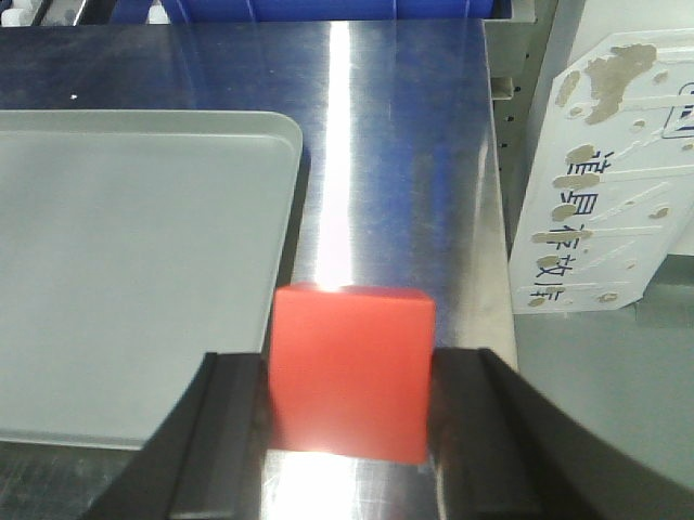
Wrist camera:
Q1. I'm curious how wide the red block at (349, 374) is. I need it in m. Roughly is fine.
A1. ~0.03m

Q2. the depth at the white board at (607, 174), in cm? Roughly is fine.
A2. ~85cm

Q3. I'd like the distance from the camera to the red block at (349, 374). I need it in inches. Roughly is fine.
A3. ~4in

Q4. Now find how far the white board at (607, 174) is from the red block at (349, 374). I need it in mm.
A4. ~858mm

